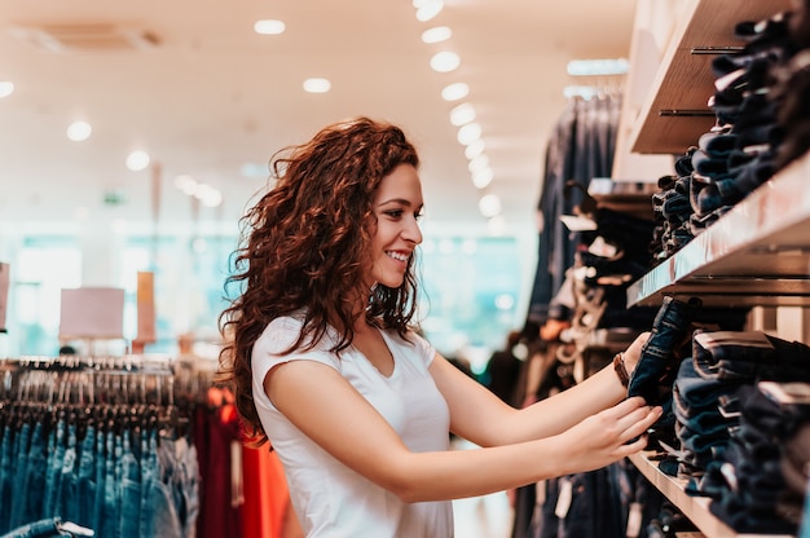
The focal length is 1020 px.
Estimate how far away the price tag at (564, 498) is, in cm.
305.7
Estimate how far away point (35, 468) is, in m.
3.076
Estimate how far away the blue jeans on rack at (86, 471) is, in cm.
307.0
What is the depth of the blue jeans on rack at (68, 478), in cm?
304.9
